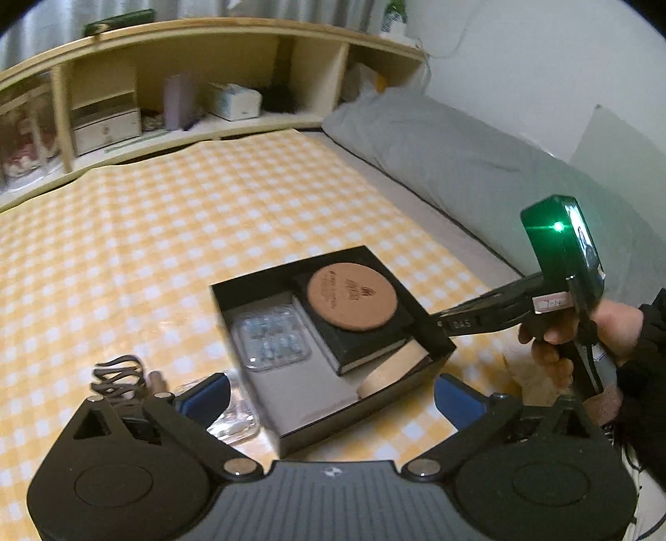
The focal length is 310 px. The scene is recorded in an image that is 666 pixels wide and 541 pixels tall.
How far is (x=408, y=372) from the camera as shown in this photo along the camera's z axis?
298 mm

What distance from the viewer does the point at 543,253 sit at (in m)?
0.17

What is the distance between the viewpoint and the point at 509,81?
610mm

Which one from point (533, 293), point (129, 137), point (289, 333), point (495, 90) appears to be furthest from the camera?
point (495, 90)

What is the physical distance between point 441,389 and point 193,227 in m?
0.43

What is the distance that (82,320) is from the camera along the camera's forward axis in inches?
11.56

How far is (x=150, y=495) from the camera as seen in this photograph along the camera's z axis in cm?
4.5

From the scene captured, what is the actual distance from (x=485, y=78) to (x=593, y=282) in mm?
876

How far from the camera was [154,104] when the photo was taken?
1.959ft

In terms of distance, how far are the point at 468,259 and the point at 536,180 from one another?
27.1cm

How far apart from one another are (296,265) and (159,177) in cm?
38.2

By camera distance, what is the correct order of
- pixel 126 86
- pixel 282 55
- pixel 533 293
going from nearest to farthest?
pixel 533 293, pixel 126 86, pixel 282 55

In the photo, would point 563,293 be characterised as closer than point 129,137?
Yes

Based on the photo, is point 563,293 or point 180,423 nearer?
point 180,423

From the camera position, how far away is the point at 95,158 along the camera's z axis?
1.534 ft

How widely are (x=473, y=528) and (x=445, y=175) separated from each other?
653 mm

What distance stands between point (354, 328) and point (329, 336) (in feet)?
0.09

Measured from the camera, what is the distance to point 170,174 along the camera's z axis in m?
0.50

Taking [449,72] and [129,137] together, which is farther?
[449,72]

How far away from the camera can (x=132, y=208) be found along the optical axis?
16.79 inches

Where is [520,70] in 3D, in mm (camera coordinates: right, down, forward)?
(523, -653, 567)

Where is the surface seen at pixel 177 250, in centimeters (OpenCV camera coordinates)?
(-22.3, -7.5, 39.9)

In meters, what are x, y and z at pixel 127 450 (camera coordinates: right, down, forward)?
(-0.050, 0.035, 0.056)
